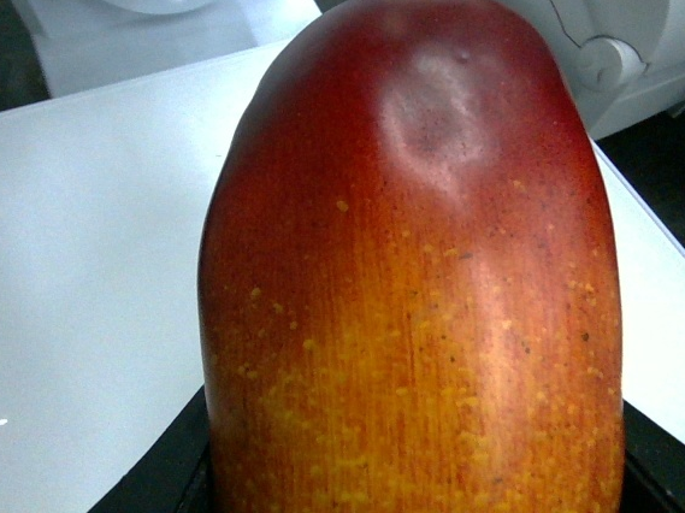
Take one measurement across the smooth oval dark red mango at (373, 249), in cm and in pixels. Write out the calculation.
Physical span ≈ 5.9 cm
Edge pixels: (201, 249), (615, 249)
Span in the image = 615 - 201 = 414 px
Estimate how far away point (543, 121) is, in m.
0.067
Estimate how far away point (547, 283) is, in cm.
6.0
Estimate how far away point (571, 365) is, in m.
0.059
